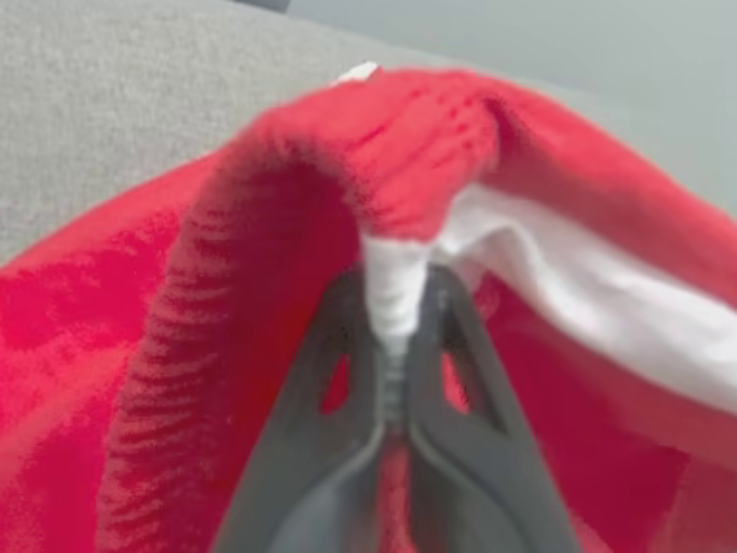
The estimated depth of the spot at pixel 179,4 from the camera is 0.40 m.
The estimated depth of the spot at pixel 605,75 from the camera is 0.88 m.
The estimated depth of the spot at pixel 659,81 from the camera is 0.90 m.
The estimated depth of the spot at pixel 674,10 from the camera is 0.84 m.
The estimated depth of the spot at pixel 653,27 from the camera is 0.85 m.
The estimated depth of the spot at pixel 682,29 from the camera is 0.86 m.
